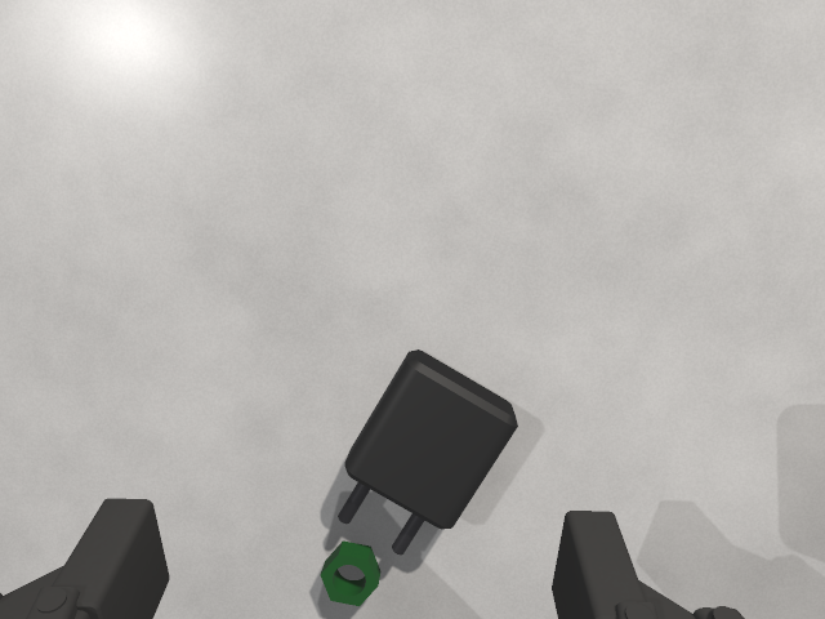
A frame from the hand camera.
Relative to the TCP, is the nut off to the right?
no
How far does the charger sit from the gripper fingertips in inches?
1.8 inches
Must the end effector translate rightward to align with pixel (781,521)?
yes
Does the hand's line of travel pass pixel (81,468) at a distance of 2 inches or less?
no
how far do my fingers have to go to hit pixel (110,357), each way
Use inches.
left 3.3 inches, up 0.2 inches and forward 2.8 inches
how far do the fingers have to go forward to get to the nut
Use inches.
1.6 inches
